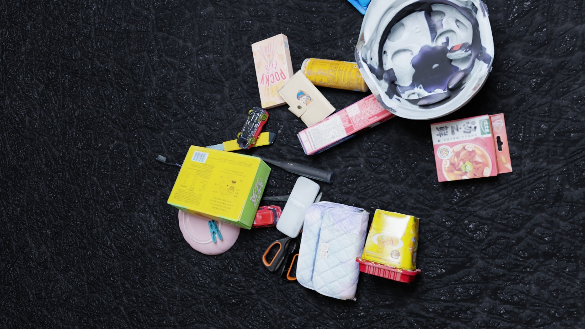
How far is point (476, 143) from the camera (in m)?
0.761
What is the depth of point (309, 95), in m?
0.906
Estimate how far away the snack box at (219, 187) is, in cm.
99.5
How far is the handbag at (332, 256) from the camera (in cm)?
89.5
